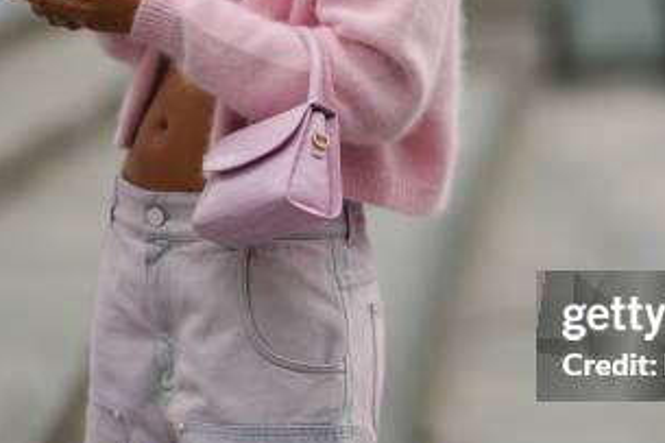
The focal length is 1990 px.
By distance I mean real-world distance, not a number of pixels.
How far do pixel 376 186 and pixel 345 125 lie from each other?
0.14 metres

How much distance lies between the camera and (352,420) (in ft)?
7.32

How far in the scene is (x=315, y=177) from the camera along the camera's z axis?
2.06 meters

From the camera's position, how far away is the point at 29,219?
22.7 ft

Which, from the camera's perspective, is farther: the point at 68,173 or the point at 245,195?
the point at 68,173

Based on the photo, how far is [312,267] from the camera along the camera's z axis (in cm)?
222

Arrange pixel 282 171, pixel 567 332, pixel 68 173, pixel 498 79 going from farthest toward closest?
pixel 498 79, pixel 68 173, pixel 567 332, pixel 282 171

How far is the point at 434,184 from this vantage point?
7.63ft

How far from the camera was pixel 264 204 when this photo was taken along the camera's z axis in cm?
205

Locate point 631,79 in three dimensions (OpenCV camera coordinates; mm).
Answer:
(2453, -1164, 16284)

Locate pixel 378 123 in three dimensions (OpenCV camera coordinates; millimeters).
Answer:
(50, -107, 2172)

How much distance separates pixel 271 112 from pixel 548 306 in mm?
1501

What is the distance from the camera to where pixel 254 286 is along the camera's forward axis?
2200 millimetres

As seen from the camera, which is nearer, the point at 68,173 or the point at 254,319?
the point at 254,319

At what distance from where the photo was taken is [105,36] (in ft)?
8.02

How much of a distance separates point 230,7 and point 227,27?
1.2 inches

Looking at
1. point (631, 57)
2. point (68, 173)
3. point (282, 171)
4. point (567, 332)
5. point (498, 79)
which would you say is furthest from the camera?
point (631, 57)

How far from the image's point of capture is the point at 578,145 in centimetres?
1249

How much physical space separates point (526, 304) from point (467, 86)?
5168 millimetres

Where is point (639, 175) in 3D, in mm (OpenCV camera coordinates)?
(1686, -251, 10881)

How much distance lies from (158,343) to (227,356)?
116 millimetres

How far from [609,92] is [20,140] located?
865 centimetres

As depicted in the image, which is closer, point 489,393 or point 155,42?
point 155,42
